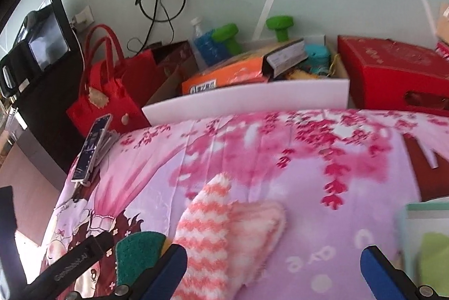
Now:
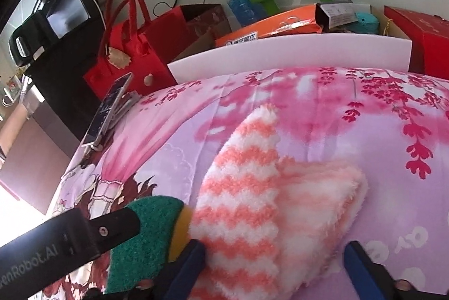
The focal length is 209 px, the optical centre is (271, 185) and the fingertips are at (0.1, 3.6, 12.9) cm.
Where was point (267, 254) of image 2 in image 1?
[221, 268]
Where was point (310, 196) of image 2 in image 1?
[245, 230]
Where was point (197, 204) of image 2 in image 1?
[176, 235]
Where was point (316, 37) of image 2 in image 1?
[263, 87]
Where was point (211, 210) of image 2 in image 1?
[186, 240]
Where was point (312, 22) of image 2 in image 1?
[259, 75]
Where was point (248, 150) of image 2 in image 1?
[210, 204]
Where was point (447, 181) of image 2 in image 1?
[358, 209]
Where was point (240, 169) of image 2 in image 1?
[205, 216]
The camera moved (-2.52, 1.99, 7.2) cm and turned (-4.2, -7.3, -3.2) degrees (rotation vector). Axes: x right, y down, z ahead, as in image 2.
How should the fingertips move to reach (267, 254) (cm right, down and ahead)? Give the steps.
Same point in image 1: (221, 268)
Lens distortion: too large to triangulate
Depth: about 9.7 cm
Right of the camera: about -0.2 cm
Down from the camera: about 3.4 cm
Offset = (right, down, depth) - fingertips = (-0.2, 3.4, 9.7) - (0.1, 3.6, 12.9) = (-0.3, -0.2, -3.2) cm
Between the fingers? maybe
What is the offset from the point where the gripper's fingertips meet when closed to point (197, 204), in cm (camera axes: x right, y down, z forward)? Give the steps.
Same point in image 1: (176, 235)
Lens distortion: too large to triangulate
Depth: about 11.8 cm
Right of the camera: about -4.4 cm
Down from the camera: about 1.1 cm
Offset = (right, down, depth) - fingertips = (-4.4, 1.1, 11.8) - (0.1, 3.6, 12.9) = (-4.5, -2.5, -1.1) cm
Between the fingers? no
